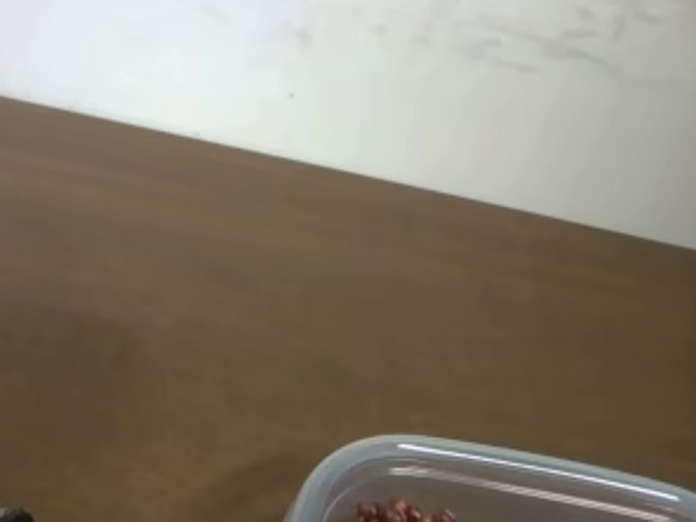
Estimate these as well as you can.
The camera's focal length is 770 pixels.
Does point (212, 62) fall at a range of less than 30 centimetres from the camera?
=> no
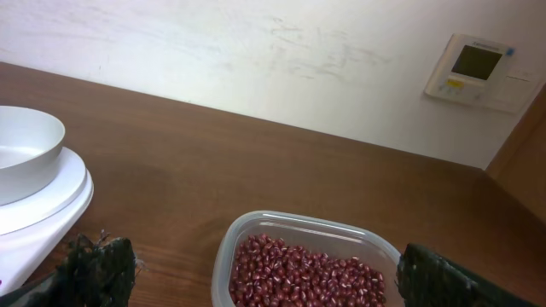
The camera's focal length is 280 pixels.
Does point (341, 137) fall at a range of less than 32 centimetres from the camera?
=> no
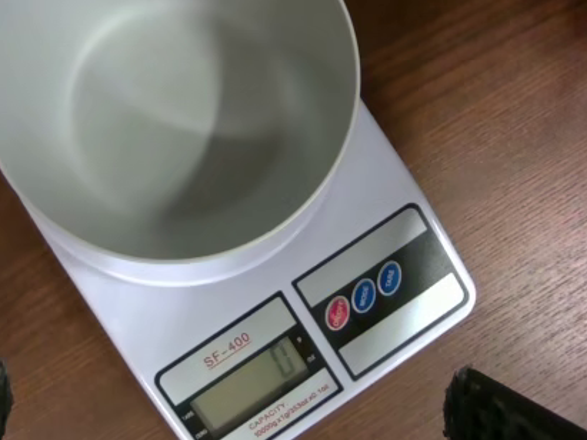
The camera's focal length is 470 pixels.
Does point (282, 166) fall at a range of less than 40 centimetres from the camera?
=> yes
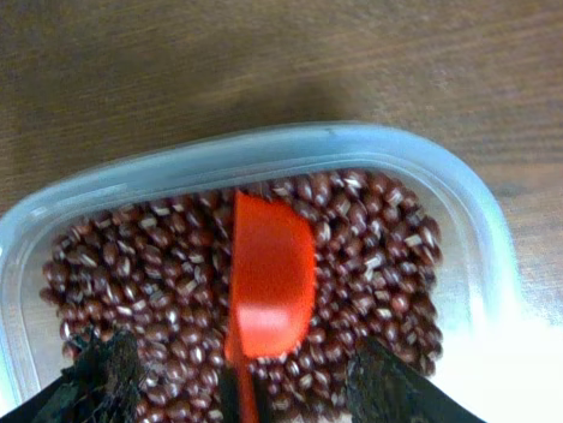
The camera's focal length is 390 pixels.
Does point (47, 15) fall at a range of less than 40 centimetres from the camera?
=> yes
